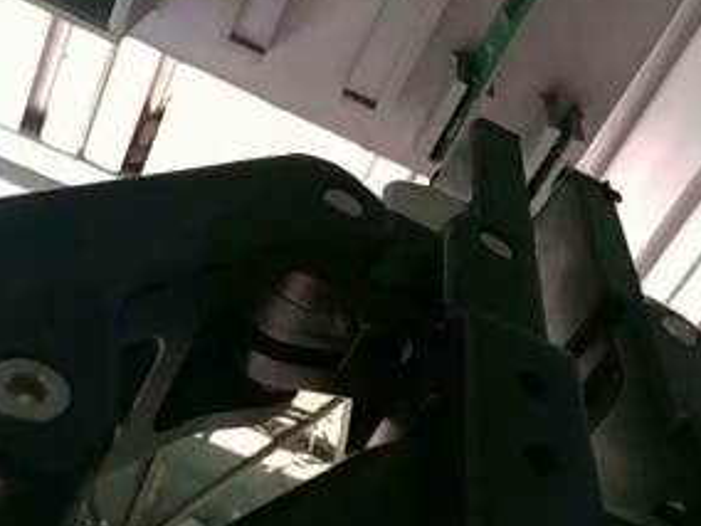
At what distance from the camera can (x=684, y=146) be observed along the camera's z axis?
357mm

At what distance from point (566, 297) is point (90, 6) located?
0.230 m

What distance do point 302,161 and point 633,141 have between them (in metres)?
0.265

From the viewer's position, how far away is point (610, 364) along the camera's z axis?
0.122 metres

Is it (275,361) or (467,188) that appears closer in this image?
(275,361)

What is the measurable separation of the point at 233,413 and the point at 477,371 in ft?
0.103

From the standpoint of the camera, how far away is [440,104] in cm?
33.3

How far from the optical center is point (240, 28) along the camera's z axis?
0.339 metres

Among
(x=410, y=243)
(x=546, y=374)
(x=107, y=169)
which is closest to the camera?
(x=546, y=374)

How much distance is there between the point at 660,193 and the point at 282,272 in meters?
0.291

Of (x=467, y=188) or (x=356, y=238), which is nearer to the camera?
(x=356, y=238)

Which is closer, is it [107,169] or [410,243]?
[410,243]

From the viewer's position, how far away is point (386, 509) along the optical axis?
0.083 m

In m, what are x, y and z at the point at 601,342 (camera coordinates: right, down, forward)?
(0.033, 0.010, 0.127)

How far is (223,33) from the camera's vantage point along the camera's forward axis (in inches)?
13.28

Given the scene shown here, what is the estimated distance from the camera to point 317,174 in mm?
119

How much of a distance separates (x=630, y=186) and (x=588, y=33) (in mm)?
67

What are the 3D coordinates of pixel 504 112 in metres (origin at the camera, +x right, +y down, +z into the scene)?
(0.056, -0.055, 0.351)

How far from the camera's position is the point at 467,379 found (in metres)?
0.091

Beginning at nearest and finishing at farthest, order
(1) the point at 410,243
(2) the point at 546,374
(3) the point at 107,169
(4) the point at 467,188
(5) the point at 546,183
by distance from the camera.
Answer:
(2) the point at 546,374 → (1) the point at 410,243 → (4) the point at 467,188 → (5) the point at 546,183 → (3) the point at 107,169

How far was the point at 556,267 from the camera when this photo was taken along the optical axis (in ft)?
0.473

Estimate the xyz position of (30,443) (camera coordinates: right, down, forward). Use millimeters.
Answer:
(-23, 13, 73)

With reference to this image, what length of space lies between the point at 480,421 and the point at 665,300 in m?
0.330
